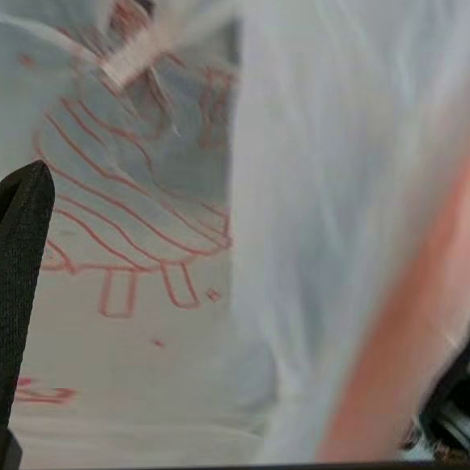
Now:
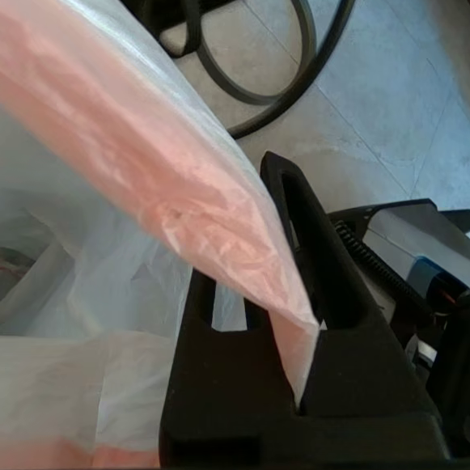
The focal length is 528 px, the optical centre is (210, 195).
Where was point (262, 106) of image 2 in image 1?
hidden
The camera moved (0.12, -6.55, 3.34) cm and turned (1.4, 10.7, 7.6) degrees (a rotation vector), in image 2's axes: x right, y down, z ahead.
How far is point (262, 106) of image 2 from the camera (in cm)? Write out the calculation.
In image 1: hidden, so can't triangulate
Estimated depth ≈ 83.9 cm
